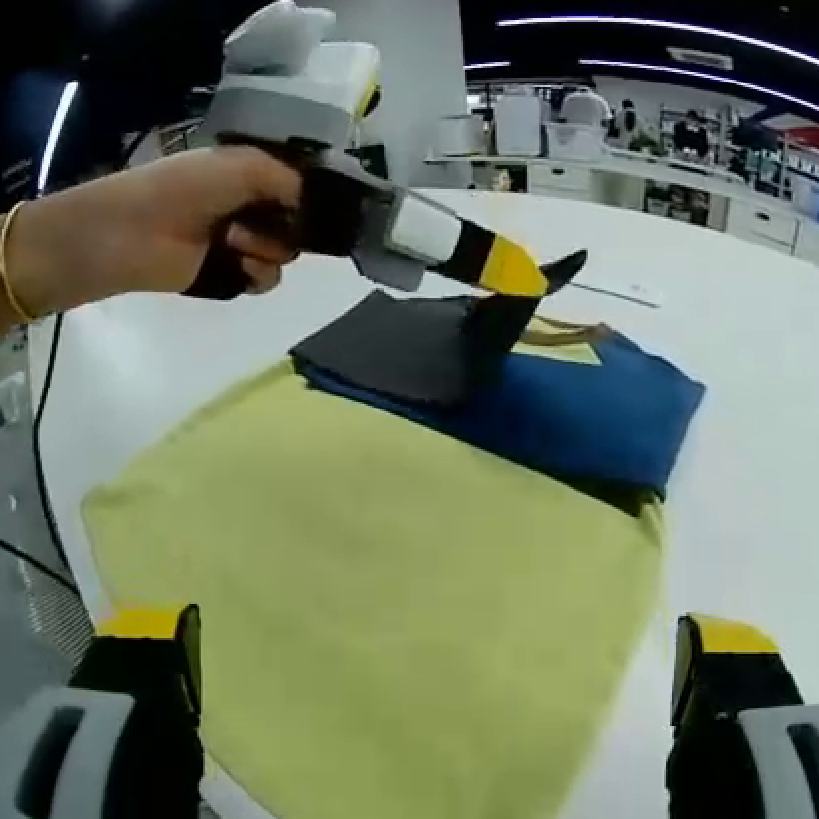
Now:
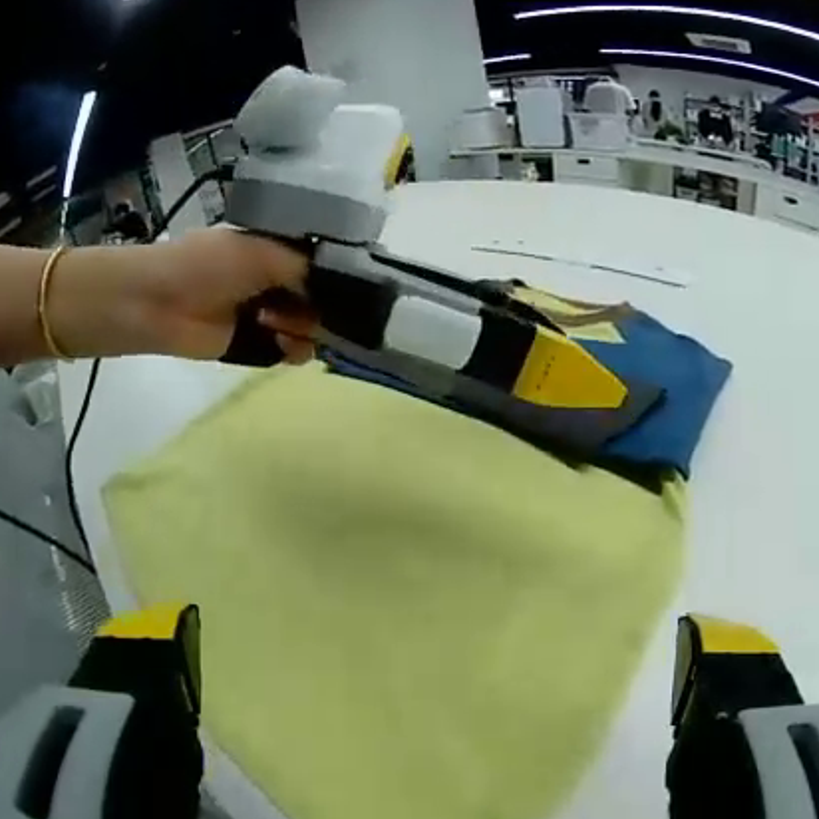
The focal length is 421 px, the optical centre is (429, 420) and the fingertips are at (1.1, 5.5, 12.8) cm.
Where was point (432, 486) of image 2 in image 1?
[419, 505]
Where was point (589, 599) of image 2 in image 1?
[575, 615]
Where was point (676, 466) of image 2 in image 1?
[654, 488]
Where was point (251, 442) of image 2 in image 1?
[233, 455]
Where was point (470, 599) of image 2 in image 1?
[460, 615]
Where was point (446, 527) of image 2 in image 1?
[433, 544]
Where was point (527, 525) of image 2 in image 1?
[513, 545]
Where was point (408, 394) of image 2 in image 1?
[392, 413]
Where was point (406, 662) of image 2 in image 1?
[400, 676]
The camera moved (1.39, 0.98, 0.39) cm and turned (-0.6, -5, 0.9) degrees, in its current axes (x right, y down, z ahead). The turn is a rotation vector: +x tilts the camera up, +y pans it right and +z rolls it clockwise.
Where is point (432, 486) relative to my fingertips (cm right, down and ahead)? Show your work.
Same point in image 1: (419, 505)
Lens distortion: small
With the camera's turn undone = (419, 505) rotated by (0.6, 5, -0.9) degrees = (457, 500)
Shift in x = 457 - 432 = 25 px
Pixels from centre = 457 - 429 = 28 px
Depth = (focal length * move right - pixels from centre * move ahead) / shift = (421 * 1.39 - 28 * 0.39) / 25 = (585.19 - 10.92) / 25 = 574.27 / 25 = 23.0 cm
Right of the camera = (x - centre x) * depth / focal length = (432 - 429) * 23.0 / 421 = 0.2 cm
Down from the camera = (y - centre y) * depth / focal length = (486 - 420) * 23.0 / 421 = 3.6 cm
From the fingertips = (right, down, depth) - fingertips = (0.2, 3.6, 23.0) - (1.1, 5.5, 12.8) = (-0.9, -1.9, 10.2) cm
Would the fingertips close on that exact spot? no
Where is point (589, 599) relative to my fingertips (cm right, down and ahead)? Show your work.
Same point in image 1: (575, 615)
Lens distortion: significant, but it mostly cancels in the depth
With the camera's turn undone = (575, 615) rotated by (0.6, 5, -0.9) degrees = (620, 614)
Shift in x = 620 - 589 = 31 px
Pixels from centre = 620 - 429 = 191 px
Depth = (focal length * move right - pixels from centre * move ahead) / shift = (421 * 1.39 - 191 * 0.39) / 31 = (585.19 - 74.49) / 31 = 510.7 / 31 = 16.5 cm
Right of the camera ~ 7.1 cm
Down from the camera ~ 7.9 cm
From the fingertips = (right, down, depth) - fingertips = (7.1, 7.9, 16.5) - (1.1, 5.5, 12.8) = (6.0, 2.4, 3.7) cm
Would the fingertips close on that exact spot? no
